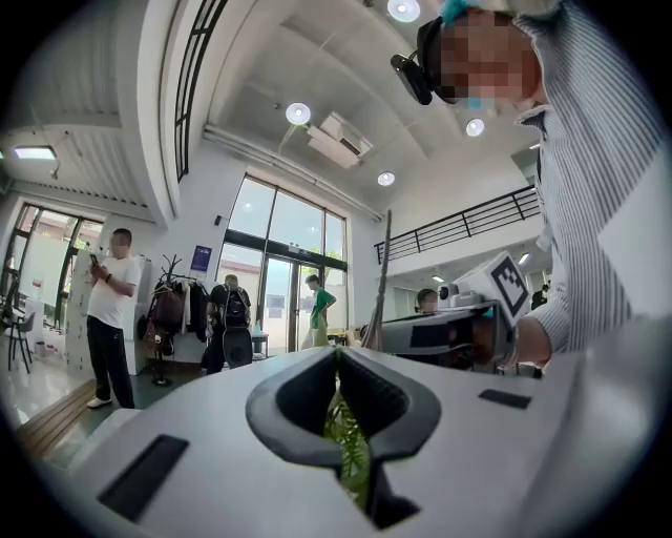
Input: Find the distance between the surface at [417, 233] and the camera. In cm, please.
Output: 479 centimeters
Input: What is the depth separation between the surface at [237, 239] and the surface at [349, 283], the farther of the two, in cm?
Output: 179 centimeters
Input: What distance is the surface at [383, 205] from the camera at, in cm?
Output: 591 centimeters
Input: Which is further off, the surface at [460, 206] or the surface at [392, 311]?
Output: the surface at [392, 311]
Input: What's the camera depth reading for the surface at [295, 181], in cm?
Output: 415 centimeters
